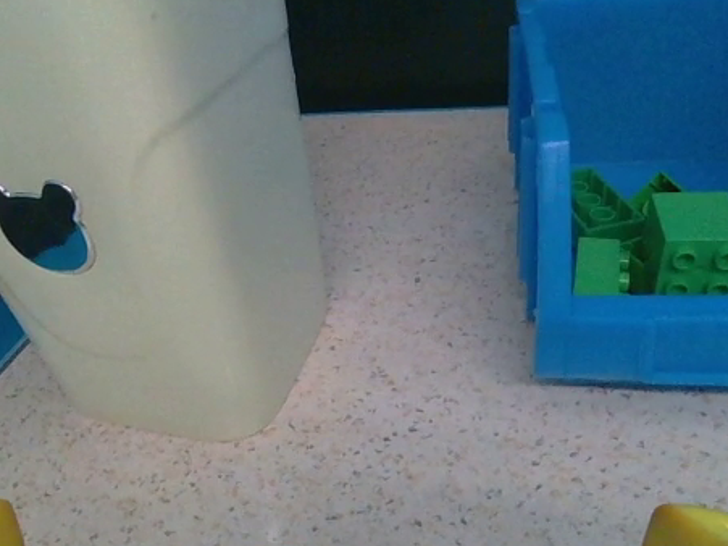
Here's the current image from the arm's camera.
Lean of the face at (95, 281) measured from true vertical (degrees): 3
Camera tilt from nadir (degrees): 55
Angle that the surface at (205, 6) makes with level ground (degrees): 85
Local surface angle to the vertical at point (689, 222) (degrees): 88
